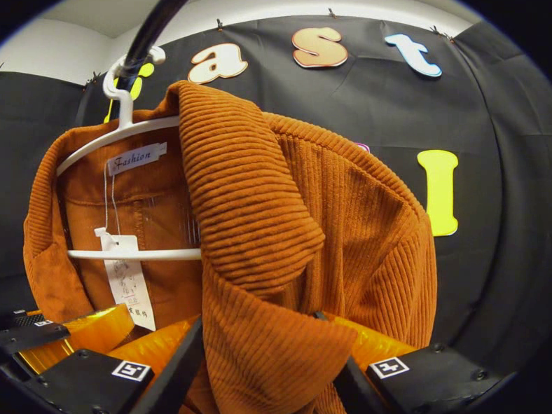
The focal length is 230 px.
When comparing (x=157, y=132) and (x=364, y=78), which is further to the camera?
(x=364, y=78)

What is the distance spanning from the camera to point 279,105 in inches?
26.78

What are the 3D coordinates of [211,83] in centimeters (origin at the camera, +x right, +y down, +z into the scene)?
(-23.7, -54.6, 71.2)

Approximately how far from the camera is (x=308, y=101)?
66.8cm

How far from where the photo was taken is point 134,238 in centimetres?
14.9

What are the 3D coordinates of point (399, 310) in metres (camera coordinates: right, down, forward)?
(0.079, 0.071, 0.110)

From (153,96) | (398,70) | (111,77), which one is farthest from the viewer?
(153,96)

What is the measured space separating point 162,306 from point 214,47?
1.06 meters

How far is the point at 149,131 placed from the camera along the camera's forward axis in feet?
0.46

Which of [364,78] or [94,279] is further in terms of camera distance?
[364,78]

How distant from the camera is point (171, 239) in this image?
0.15m

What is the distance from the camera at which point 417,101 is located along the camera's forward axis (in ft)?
2.00

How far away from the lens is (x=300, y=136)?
0.12 m

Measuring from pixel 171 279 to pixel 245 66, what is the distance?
873mm

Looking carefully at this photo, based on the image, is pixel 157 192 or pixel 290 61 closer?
pixel 157 192

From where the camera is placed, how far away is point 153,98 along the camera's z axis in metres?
0.74

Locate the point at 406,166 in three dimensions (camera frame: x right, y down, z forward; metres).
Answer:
(0.415, -0.148, 0.612)

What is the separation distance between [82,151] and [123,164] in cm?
4.7

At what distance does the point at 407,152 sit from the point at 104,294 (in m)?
0.80

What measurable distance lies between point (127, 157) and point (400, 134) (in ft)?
2.44

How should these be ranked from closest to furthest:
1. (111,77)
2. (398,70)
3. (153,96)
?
1. (111,77)
2. (398,70)
3. (153,96)

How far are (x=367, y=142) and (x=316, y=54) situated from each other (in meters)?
0.46

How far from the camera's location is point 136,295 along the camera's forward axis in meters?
0.15
